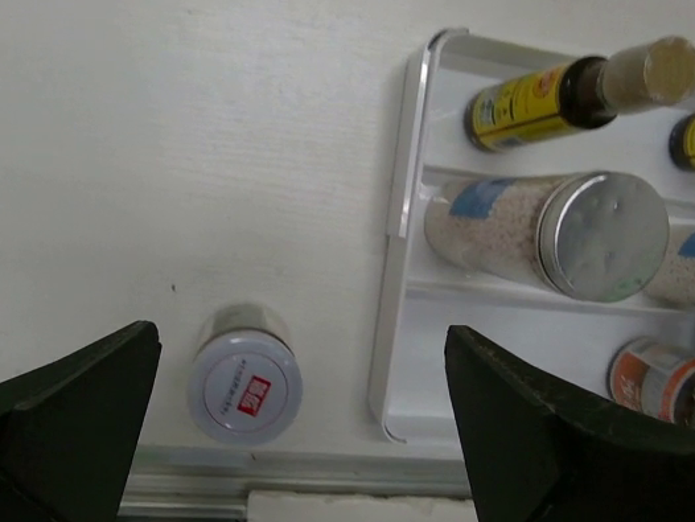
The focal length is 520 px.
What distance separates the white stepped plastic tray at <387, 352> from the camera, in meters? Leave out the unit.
0.347
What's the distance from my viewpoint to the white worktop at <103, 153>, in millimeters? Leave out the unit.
328
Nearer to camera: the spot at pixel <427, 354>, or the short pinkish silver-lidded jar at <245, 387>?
short pinkish silver-lidded jar at <245, 387>
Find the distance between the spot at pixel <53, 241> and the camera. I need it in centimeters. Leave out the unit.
32.7
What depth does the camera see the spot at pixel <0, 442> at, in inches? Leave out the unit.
2.9
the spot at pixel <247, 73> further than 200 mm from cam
Yes.
